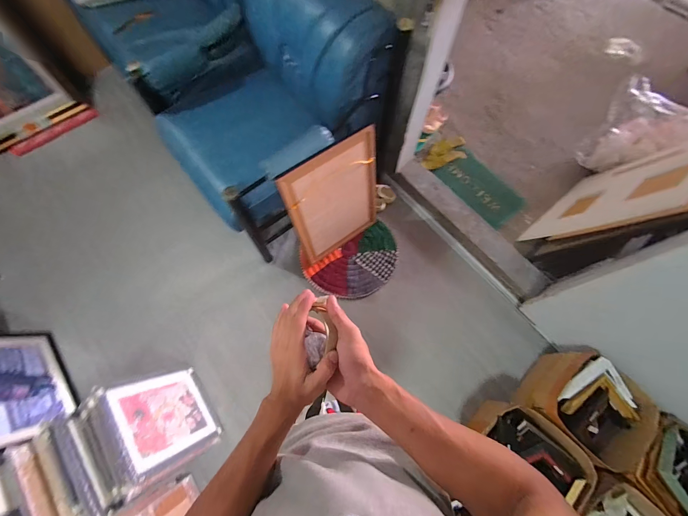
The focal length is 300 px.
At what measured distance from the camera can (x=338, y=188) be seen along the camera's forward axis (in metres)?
1.244

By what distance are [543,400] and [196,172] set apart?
162.9 centimetres

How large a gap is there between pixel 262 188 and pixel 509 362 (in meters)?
1.312

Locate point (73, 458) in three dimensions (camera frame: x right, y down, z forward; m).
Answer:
(-0.772, 0.570, 0.855)

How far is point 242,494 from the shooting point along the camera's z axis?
0.336 m

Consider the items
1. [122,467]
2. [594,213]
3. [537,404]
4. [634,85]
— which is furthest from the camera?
[634,85]

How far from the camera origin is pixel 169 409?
3.619 feet

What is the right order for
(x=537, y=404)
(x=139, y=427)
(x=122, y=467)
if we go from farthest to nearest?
(x=537, y=404)
(x=139, y=427)
(x=122, y=467)

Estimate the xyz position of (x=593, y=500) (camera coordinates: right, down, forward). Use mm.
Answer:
(754, 731, 907)

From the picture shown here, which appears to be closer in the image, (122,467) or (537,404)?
(122,467)

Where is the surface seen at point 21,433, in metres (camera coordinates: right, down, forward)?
(-1.138, 0.619, 1.059)

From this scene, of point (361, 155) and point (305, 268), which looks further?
point (305, 268)

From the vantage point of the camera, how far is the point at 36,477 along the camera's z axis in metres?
0.829

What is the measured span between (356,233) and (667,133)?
1.699 metres

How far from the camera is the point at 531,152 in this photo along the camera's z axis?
182.8 centimetres

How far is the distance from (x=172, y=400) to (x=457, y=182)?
174.0cm

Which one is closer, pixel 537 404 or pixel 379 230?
pixel 537 404

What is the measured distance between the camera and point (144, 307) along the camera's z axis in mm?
1423

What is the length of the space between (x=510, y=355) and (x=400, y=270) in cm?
62.3

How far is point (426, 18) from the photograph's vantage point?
93.8cm

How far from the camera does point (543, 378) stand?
1.157 m

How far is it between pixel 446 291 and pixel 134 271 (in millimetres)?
1557

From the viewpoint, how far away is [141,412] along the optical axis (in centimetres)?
100.2
